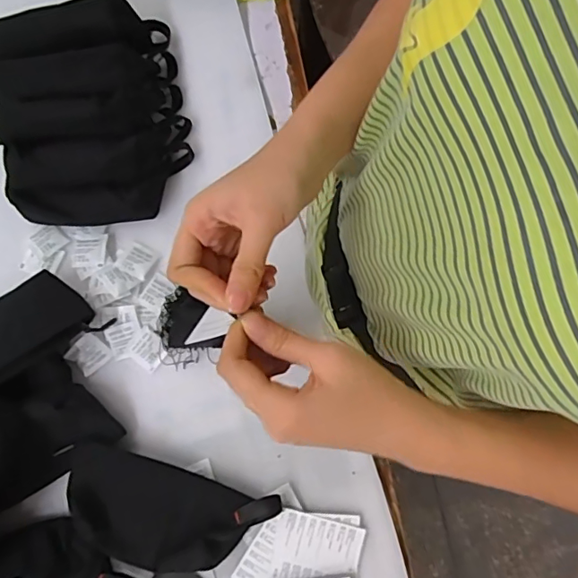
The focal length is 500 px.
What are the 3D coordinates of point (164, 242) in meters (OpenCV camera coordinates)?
(-0.151, -0.058, 0.605)

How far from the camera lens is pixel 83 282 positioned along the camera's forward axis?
58.1 centimetres

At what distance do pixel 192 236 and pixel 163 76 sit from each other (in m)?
0.40

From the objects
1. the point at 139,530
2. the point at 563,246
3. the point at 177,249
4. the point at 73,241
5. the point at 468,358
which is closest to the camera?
the point at 563,246

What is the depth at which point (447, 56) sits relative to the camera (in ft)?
0.72

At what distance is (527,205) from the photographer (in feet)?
0.68

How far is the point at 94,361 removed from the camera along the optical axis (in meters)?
0.58

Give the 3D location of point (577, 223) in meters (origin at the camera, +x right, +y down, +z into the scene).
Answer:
(0.110, -0.026, 0.192)

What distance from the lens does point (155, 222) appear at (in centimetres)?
60.4

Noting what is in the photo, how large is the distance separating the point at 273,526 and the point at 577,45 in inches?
20.65

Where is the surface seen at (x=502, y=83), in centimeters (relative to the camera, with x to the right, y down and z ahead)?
(8.9, -8.6, 20.6)

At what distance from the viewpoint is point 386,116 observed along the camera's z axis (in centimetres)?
28.9

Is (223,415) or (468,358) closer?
(468,358)

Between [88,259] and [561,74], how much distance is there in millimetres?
525

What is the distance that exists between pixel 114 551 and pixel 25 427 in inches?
6.02

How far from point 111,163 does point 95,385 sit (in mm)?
251

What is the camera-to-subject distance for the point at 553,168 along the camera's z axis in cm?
19.7

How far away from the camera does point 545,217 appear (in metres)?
0.20

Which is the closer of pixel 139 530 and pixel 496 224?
pixel 496 224

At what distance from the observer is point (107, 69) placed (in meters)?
0.54

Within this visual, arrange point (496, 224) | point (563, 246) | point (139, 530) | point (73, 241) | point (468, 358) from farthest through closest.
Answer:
point (73, 241) → point (139, 530) → point (468, 358) → point (496, 224) → point (563, 246)

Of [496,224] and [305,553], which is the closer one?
[496,224]

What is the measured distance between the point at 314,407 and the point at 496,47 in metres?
0.19
